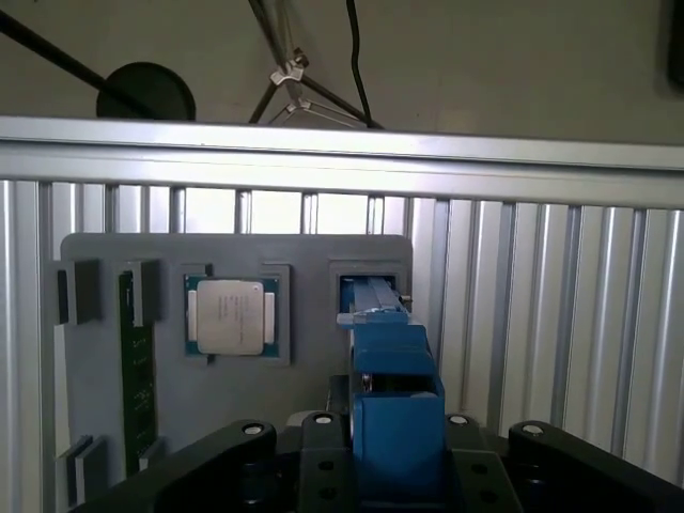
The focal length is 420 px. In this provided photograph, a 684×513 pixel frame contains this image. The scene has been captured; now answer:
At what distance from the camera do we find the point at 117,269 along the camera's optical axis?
22.1cm

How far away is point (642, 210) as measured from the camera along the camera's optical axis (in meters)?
0.253

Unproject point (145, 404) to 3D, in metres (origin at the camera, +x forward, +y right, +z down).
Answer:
(0.240, -0.115, 0.084)

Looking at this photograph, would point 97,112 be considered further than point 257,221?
Yes

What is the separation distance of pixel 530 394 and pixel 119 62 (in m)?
1.193

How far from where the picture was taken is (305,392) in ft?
0.820

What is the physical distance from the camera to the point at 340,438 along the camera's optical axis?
9.4 cm

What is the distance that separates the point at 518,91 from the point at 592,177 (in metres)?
0.939

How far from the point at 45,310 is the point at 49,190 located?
2.88 inches

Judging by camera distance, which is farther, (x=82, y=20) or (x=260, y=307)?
(x=82, y=20)

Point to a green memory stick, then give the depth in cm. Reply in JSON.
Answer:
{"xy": [129, 362], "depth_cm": 22.5}

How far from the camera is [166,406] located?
251 millimetres

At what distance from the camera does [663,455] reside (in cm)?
26.2

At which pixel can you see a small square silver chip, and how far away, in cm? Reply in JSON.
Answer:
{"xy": [230, 316], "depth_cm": 23.3}

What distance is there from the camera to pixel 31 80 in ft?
3.465

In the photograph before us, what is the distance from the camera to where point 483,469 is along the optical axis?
0.271 feet

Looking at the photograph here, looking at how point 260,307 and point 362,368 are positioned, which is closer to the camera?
point 362,368

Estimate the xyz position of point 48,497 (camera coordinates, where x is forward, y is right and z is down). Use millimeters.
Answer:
(262, -187, 151)

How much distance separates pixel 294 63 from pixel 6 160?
526 mm
